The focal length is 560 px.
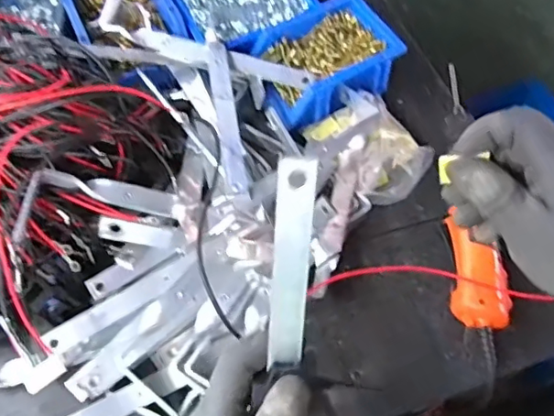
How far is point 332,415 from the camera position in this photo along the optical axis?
1.522 feet

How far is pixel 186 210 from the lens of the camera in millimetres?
487

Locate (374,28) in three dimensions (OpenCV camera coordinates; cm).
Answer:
(10.7, -19.7, 61.8)

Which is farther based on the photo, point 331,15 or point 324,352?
point 331,15

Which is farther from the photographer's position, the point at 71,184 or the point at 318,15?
the point at 318,15

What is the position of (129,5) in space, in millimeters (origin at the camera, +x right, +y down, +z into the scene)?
(-177, -242, 667)

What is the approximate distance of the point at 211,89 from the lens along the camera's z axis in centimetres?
57.7

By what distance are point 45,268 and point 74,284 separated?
0.101 feet

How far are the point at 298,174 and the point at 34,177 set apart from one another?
266mm

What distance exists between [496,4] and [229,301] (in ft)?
5.858

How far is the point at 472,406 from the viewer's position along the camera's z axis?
0.923 m

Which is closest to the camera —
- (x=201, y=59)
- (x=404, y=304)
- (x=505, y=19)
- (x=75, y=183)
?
(x=75, y=183)

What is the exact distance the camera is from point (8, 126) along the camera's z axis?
0.496 meters

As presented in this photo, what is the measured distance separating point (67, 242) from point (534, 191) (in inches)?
14.96

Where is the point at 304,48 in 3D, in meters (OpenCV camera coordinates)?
(0.031, -0.179, 0.625)

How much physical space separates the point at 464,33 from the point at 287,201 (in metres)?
1.875

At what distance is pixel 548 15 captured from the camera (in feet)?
5.984

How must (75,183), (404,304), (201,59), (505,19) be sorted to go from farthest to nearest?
(505,19), (201,59), (404,304), (75,183)

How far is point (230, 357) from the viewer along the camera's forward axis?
328 millimetres

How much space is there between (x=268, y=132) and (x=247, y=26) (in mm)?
134

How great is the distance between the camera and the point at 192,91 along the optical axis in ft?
2.039

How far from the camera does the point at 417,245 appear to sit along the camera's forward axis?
55.1cm

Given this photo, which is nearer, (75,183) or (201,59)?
(75,183)
